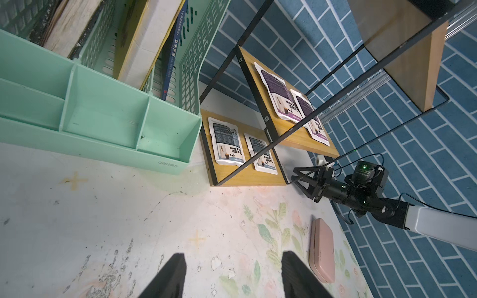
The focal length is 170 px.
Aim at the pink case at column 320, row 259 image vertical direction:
Down
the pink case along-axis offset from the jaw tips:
20.7cm
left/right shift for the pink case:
Right by 22.0cm
